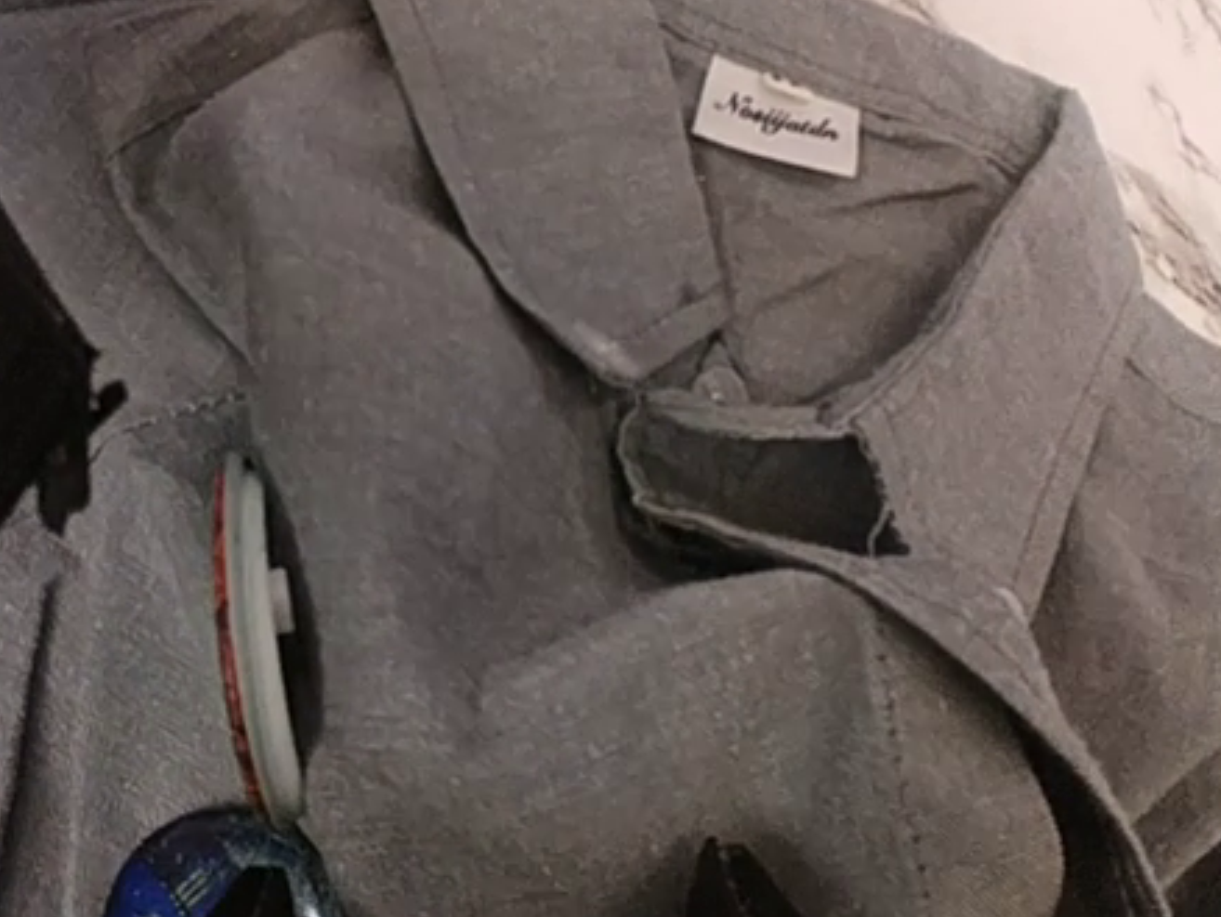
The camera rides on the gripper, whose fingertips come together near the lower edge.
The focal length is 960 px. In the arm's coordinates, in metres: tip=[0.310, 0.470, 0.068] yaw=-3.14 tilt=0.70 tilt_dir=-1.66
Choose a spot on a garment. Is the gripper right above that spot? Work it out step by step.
Garment: pixel (299, 199)
Where the gripper would land: (482, 909)
Gap right in the picture ≈ -0.023 m
Gap up in the picture ≈ 0.091 m
Picture right, in the arm's axes = (cos(yaw), sin(yaw)) = (cos(-3.14), sin(-3.14)) = (-1.000, -0.002)
Picture up, in the arm's axes = (-sin(yaw), cos(yaw)) = (0.002, -1.000)
Move = gap right * picture right + gap up * picture up = -0.023 * (-1.000, -0.002) + 0.091 * (0.002, -1.000) = (0.023, -0.091) m
New position = tip + move = (0.310, 0.470) + (0.023, -0.091) = (0.333, 0.379) m
Length of the move = sqrt(0.023^2 + (-0.091)^2) = 0.094 m
Lined up (within 0.02 m)? 0.094 >= 0.02, so no
